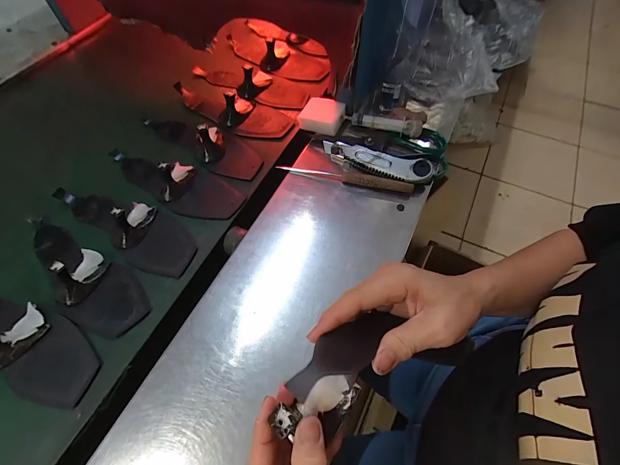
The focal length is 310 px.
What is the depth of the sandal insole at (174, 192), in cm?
46.6
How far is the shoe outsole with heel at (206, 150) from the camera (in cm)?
50.7
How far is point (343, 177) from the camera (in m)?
0.440
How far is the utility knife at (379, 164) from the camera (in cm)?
45.4
